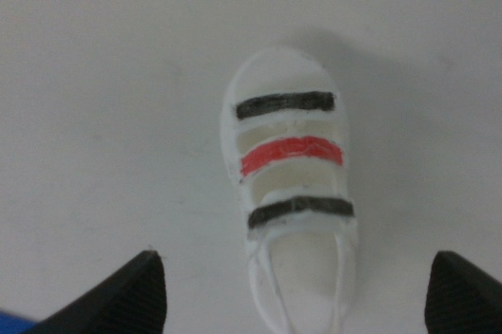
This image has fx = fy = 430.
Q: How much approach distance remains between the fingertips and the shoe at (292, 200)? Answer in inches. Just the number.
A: 2.3
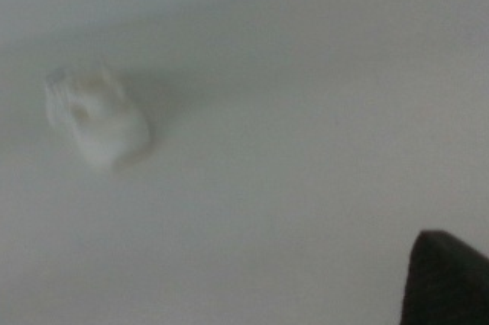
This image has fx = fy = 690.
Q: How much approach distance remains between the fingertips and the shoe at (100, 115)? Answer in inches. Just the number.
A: 12.8
